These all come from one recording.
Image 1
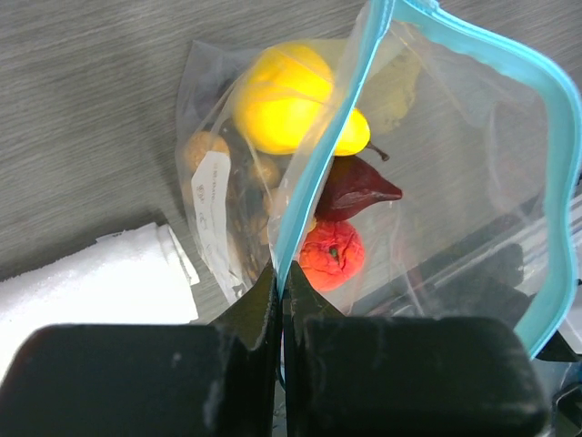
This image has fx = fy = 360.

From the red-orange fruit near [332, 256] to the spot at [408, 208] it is 178 millimetres.
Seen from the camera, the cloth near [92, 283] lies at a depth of 245 millimetres.
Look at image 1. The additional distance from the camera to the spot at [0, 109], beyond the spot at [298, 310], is 151 millimetres.
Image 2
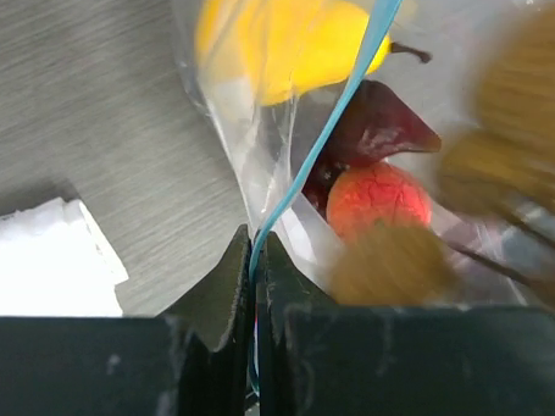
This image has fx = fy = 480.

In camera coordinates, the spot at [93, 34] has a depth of 273 millimetres.
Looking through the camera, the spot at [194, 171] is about 324 millimetres away.
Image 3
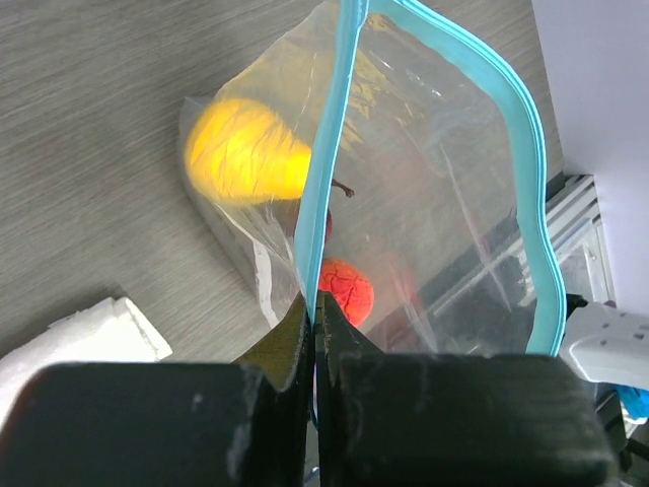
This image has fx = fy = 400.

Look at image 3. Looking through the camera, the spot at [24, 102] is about 272 millimetres away.
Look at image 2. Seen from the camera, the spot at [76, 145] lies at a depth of 286 millimetres.
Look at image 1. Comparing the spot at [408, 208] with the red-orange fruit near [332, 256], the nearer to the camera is the red-orange fruit near [332, 256].
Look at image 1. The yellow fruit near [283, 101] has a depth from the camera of 214 millimetres.
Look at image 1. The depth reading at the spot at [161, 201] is 300 millimetres.
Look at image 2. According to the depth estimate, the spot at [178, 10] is 291 millimetres from the camera.
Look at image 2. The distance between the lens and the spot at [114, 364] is 32 millimetres.
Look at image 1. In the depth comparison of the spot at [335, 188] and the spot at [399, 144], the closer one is the spot at [335, 188].
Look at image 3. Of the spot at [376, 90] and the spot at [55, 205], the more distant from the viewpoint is the spot at [376, 90].
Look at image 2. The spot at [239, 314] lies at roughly 88 millimetres from the camera.
